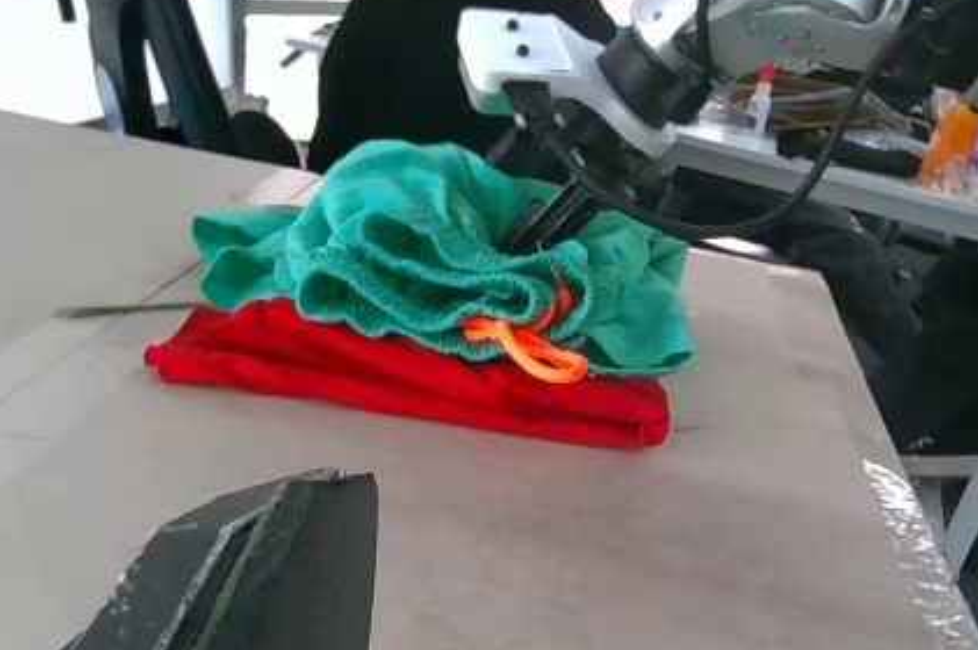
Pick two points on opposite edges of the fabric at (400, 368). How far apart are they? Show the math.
Actual size ≈ 22.1 cm
Edges: (178, 334), (667, 409)
Size in pixels = √((667 - 178)² + (409 - 334)²) = 495 px
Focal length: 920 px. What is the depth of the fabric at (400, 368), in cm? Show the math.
Depth = focal length · actual size / size in pixels = 920 · 22.1 / 495 = 41.1 cm
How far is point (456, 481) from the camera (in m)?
0.35
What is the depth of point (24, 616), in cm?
25.2
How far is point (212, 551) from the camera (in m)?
0.07
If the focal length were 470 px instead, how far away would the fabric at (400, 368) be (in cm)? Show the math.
Depth = focal length · actual size / size in pixels = 470 · 22.1 / 495 = 21.0 cm
